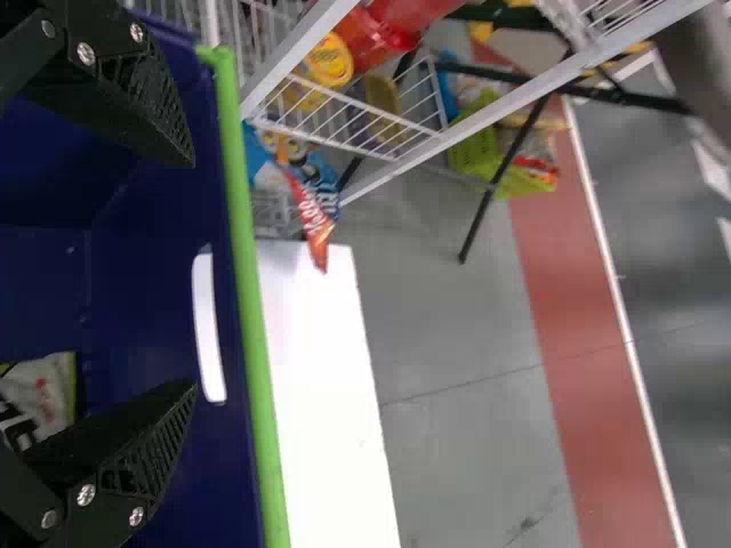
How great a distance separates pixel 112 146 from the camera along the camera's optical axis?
37.8 cm

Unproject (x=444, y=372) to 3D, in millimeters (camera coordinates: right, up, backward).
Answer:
(199, -273, -1210)

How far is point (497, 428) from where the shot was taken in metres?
1.29

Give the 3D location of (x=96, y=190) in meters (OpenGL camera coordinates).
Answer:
(-0.268, 0.080, -0.436)

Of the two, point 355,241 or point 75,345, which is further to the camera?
point 355,241

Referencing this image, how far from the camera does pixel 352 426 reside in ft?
2.28

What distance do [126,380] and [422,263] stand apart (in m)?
0.95

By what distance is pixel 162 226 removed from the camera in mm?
367

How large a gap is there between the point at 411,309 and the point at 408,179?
0.40 meters

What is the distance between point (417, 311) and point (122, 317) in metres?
0.86

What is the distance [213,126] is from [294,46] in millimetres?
109

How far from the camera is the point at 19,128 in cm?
33.4

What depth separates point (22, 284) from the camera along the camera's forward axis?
454 mm

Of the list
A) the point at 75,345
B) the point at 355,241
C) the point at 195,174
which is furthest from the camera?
the point at 355,241

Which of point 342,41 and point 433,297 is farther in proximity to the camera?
point 433,297

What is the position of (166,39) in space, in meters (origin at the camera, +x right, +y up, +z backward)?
(-0.129, 0.147, -0.281)

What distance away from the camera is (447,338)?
1.26m

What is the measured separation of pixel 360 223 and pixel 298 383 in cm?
58.4

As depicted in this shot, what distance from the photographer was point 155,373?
0.37m

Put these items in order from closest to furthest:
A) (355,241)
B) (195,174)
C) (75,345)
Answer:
(195,174) → (75,345) → (355,241)

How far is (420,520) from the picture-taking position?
3.336 feet

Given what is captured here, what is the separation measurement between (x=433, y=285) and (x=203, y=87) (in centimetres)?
102.0

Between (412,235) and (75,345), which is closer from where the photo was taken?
(75,345)
